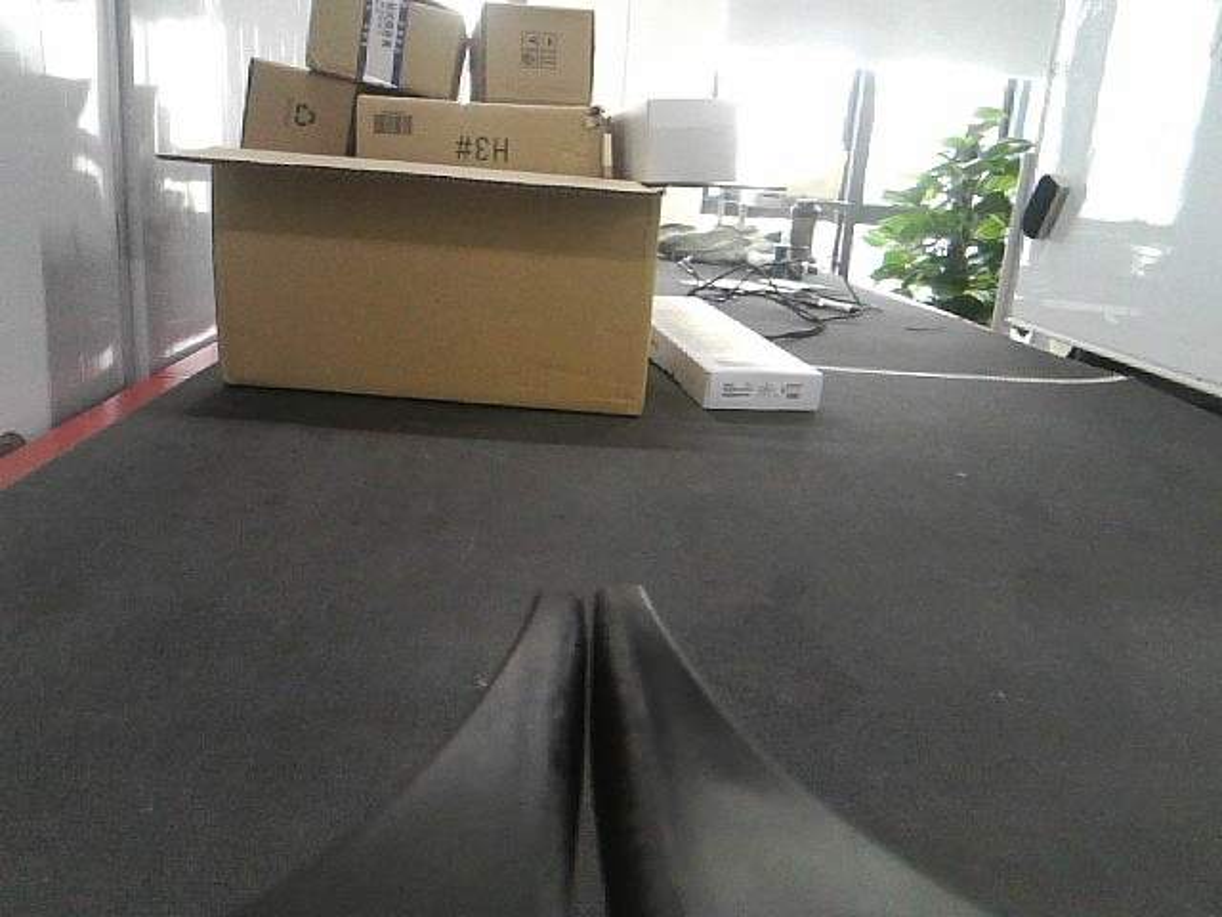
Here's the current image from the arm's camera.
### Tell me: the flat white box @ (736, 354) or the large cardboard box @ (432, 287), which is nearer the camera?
the large cardboard box

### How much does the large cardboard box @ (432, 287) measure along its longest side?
about 44.3 cm

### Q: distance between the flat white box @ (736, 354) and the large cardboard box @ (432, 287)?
about 38.8 cm

